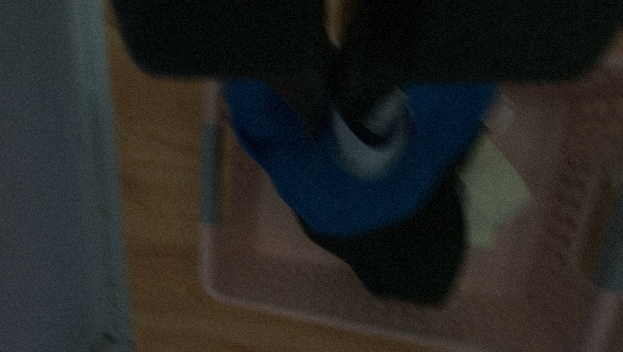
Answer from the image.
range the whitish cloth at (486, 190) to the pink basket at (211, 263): 0.228 m
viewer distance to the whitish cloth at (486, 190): 0.249 m
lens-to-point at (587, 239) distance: 0.239 m
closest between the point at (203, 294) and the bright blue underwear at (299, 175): the bright blue underwear at (299, 175)
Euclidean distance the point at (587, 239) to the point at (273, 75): 0.302 m
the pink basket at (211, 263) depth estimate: 0.255 m
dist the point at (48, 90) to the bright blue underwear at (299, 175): 0.388 m
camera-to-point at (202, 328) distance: 0.368 m
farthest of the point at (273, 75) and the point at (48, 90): the point at (48, 90)
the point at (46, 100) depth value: 0.361 m
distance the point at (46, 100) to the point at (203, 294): 0.288 m
